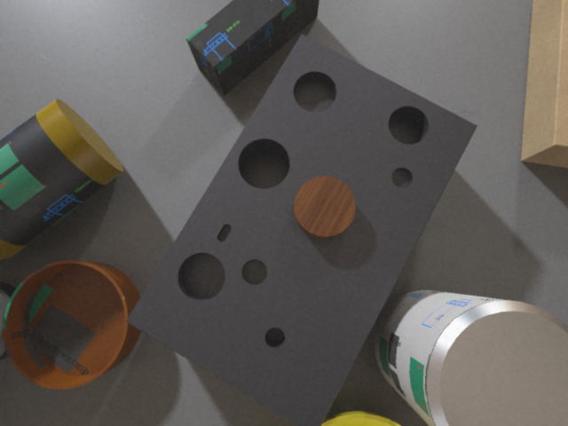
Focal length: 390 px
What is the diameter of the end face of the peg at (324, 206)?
34 mm
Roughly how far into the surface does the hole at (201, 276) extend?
15 mm
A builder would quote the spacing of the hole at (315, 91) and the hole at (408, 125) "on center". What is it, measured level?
60 mm
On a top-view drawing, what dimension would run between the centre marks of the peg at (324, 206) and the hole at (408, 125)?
73 mm
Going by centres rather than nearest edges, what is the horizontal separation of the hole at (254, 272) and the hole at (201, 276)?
30 mm
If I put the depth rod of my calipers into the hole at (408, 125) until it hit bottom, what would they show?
16 mm
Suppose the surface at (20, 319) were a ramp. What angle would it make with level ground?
89 deg
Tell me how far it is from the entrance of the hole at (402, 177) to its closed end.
5 mm
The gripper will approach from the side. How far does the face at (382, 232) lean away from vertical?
90 deg
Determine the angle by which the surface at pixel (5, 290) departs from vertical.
1 deg
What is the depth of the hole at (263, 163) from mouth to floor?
29 mm
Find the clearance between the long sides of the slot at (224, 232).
5 mm
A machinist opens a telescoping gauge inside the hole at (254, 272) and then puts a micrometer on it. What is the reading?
15 mm
